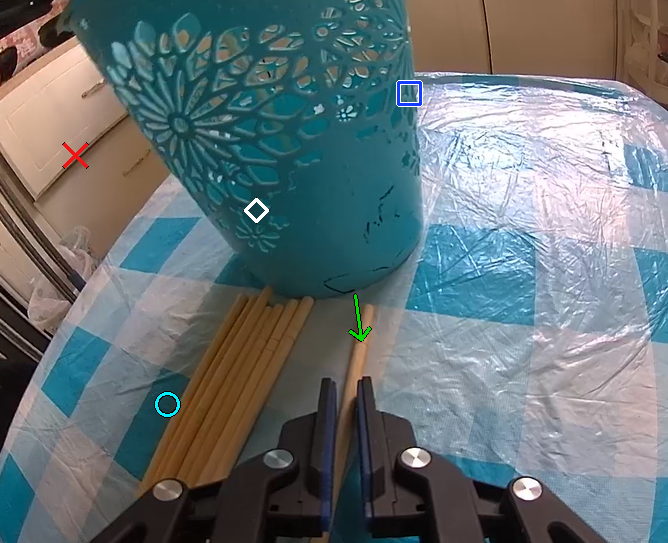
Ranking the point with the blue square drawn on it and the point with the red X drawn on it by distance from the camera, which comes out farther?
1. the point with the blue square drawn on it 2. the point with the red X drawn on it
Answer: 2
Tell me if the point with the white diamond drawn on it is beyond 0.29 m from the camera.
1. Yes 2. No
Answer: 2
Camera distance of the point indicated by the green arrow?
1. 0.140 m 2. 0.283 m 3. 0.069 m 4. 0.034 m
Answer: 1
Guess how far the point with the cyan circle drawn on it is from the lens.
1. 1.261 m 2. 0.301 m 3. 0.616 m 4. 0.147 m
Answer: 4
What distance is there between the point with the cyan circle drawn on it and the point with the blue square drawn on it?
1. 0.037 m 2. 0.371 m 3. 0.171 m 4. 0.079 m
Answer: 3
